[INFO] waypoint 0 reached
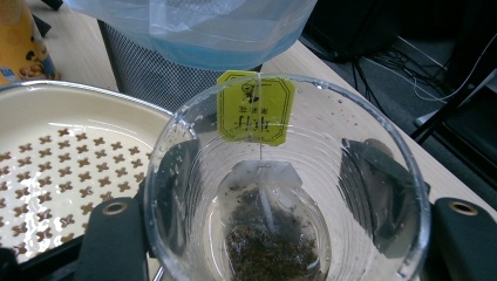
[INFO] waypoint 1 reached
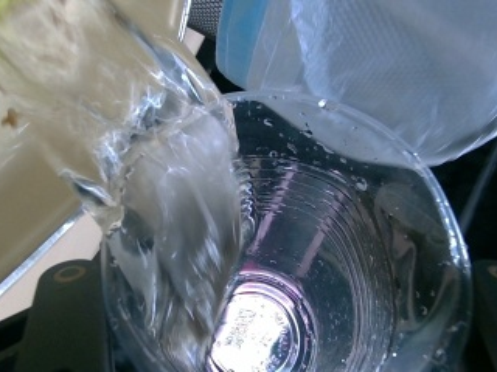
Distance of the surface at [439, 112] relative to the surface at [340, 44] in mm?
about 61mm
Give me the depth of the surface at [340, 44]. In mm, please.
about 170mm
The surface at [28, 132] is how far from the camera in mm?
about 100mm
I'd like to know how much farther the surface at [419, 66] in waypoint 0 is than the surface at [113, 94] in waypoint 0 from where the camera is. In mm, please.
about 1878mm
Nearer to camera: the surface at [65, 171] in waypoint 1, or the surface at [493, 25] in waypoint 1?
the surface at [65, 171] in waypoint 1
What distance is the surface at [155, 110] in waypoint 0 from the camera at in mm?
about 174mm
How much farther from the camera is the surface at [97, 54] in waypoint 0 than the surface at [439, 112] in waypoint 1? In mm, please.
213mm
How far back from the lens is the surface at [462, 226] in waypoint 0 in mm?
about 60mm
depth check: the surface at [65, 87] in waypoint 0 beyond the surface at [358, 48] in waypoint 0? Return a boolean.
false
